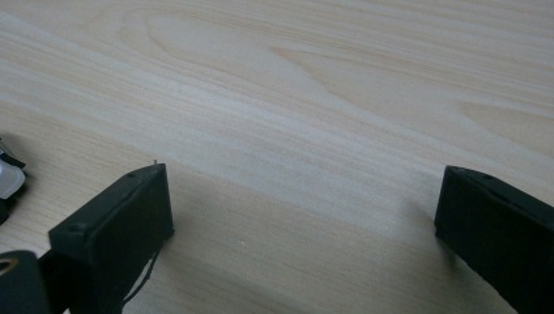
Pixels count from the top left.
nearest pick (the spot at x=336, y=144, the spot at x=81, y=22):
the spot at x=336, y=144
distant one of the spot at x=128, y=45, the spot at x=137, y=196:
the spot at x=128, y=45
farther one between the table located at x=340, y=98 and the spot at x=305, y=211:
the table located at x=340, y=98
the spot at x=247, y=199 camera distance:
0.101 meters
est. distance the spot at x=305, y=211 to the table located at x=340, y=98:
0.052 meters
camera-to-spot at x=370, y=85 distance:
0.124 meters
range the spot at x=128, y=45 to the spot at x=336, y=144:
0.112 meters
